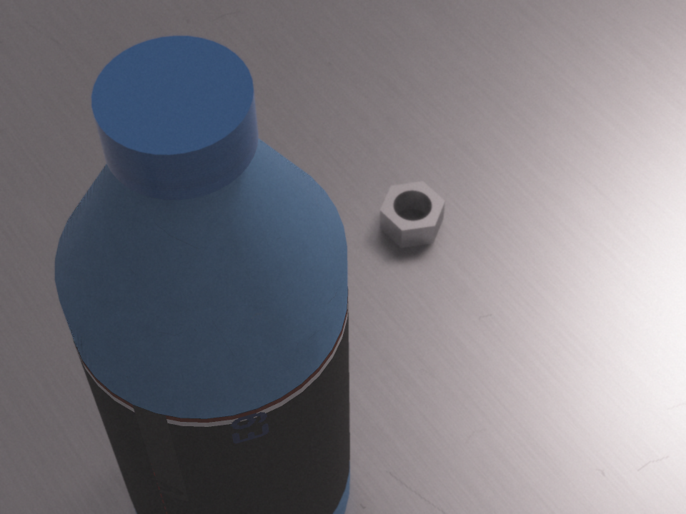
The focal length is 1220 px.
The bottle at pixel [208, 295] lies at roughly 0.24 m from the camera.
The distance from the camera to the spot at pixel [334, 181] is 0.43 m.
Relative to the camera, the spot at pixel [136, 209] sits at a depth of 0.23 m.
In the depth comparison of the spot at pixel [291, 358] and the nut at pixel [411, 200], the closer one is the spot at pixel [291, 358].
